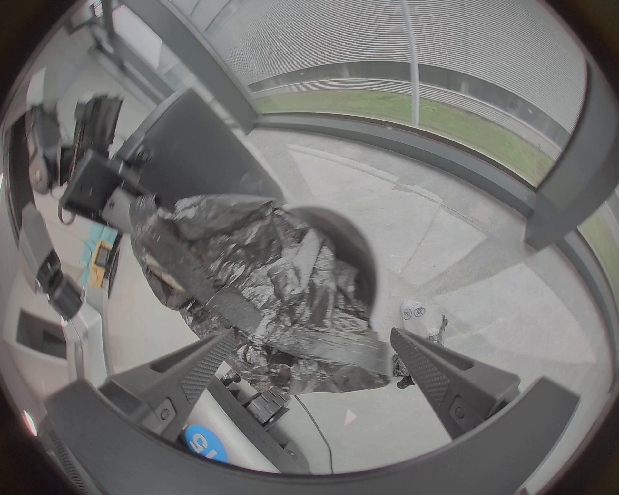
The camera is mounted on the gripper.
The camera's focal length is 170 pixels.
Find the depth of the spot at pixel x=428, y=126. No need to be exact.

Around 39 centimetres.

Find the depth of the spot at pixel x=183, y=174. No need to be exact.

Around 24 centimetres.

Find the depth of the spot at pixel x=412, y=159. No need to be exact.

Around 45 centimetres.

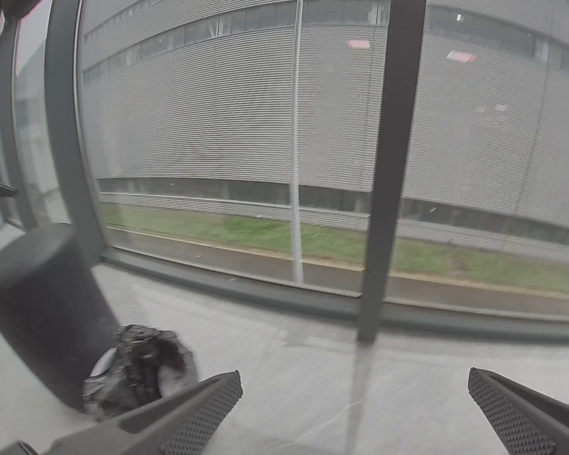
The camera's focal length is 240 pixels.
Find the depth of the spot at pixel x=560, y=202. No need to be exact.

Around 42 centimetres.

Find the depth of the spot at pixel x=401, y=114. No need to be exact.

Around 42 centimetres.

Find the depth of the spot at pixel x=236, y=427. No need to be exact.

Around 50 centimetres.

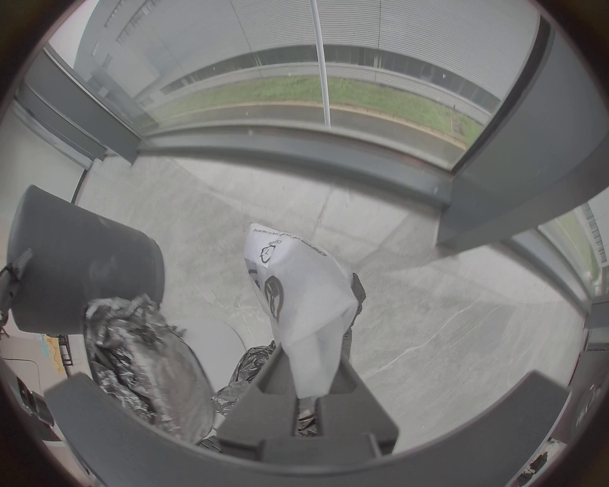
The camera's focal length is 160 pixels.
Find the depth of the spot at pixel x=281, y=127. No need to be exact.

Around 38 centimetres.

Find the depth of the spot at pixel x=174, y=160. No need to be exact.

Around 52 centimetres.

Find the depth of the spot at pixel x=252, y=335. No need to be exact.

Around 33 centimetres.

